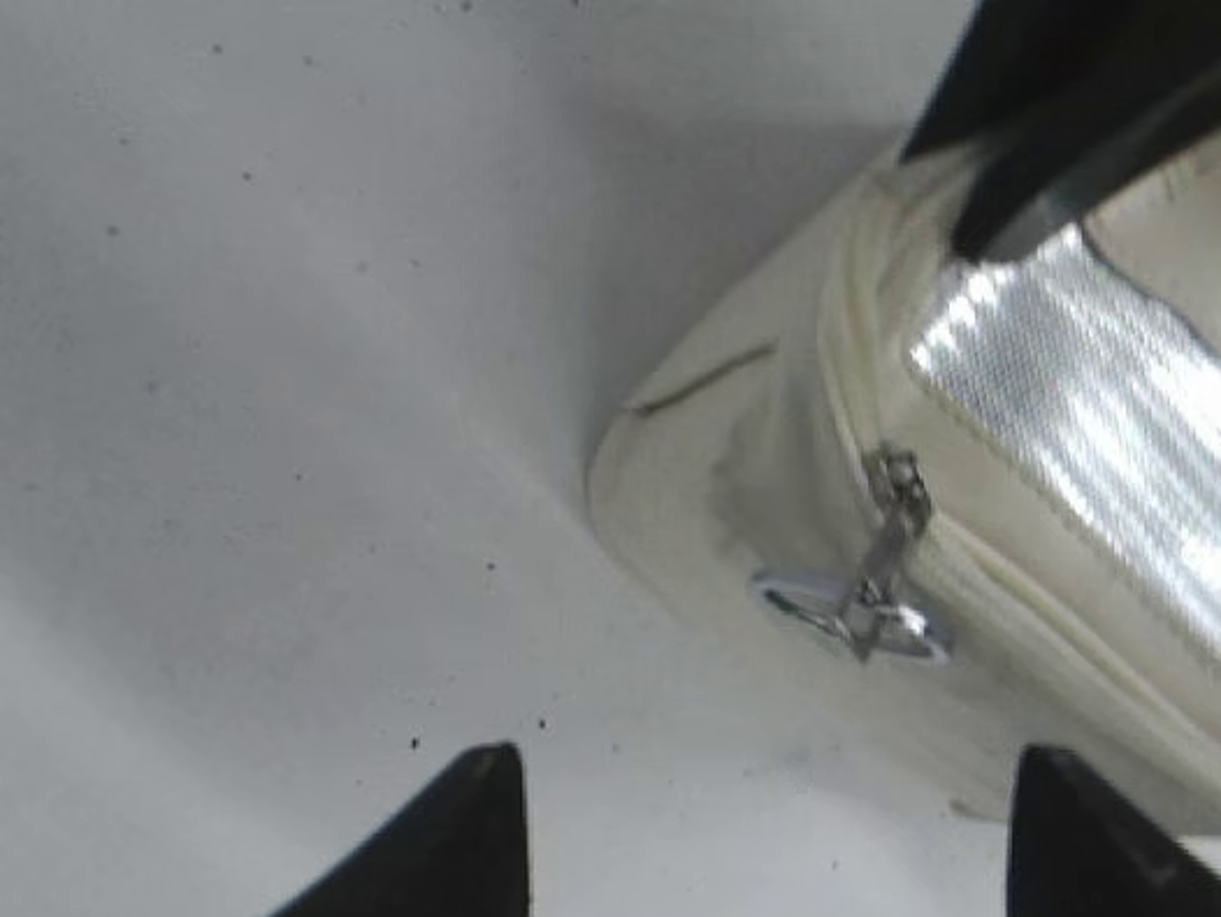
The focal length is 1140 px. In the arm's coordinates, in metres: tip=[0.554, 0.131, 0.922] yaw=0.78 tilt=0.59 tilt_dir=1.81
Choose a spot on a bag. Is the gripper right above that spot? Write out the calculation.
Bag: pixel (1085, 435)
Spot straight below the gripper: (535, 748)
Gap right in the image ~ 0.060 m
Gap up in the image ~ 0.055 m
Image right, in the arm's axes = (cos(yaw), sin(yaw)) = (cos(0.78), sin(0.78)) = (0.711, 0.703)
Image up, in the arm's axes = (-sin(yaw), cos(yaw)) = (-0.703, 0.711)
Move = gap right * image right + gap up * image up = 0.060 * (0.711, 0.703) + 0.055 * (-0.703, 0.711) = (0.004, 0.081) m
Goal = tip + move = (0.554, 0.131) + (0.004, 0.081) = (0.558, 0.212) m
Distance to move = sqrt(0.004**2 + 0.081**2) = 0.081 m
Lined up (within 0.02 m)? 0.081 >= 0.02, so no
